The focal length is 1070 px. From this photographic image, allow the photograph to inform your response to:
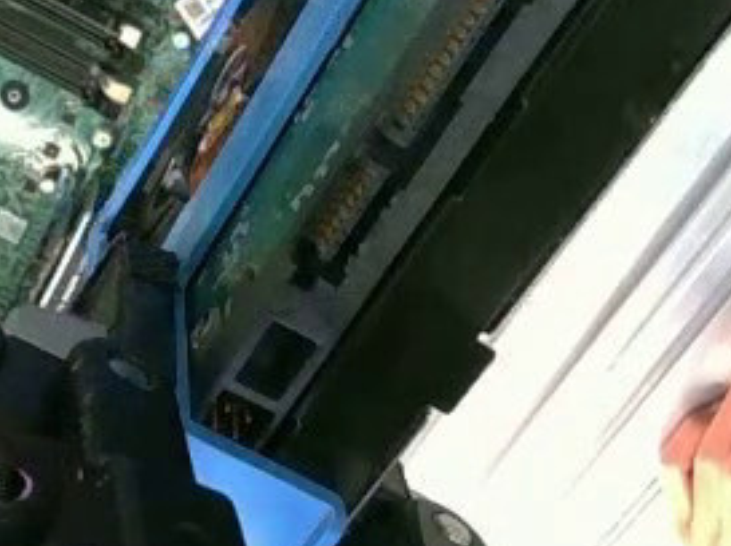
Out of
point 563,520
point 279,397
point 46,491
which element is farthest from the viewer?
point 563,520

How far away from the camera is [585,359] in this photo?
0.517 m

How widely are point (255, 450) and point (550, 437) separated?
0.415m

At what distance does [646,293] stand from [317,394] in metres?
0.398

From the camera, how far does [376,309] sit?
128 mm

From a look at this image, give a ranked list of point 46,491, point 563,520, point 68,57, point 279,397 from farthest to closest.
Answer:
point 563,520 > point 68,57 > point 279,397 > point 46,491

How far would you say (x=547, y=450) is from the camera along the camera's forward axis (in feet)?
1.752

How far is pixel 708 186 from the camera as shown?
1.613 ft

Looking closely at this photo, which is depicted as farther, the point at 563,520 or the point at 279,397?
the point at 563,520

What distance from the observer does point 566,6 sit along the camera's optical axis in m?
0.119

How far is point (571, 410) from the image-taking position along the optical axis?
0.527 metres

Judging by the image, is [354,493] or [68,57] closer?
[354,493]

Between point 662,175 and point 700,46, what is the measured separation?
14.89 inches

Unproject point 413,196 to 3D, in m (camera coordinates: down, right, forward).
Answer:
(-0.008, 0.005, 0.124)

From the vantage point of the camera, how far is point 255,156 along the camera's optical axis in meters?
0.152

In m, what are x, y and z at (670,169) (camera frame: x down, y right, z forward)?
(-0.042, 0.126, 0.487)

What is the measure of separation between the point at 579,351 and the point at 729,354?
0.069 m

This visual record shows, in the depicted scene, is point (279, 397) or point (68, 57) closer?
point (279, 397)

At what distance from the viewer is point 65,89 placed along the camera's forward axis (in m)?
0.410

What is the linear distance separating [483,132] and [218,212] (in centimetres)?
4.8

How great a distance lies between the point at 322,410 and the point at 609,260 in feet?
1.259

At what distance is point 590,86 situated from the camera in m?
0.121

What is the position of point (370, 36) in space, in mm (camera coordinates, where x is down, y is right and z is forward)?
(-29, 0, 136)
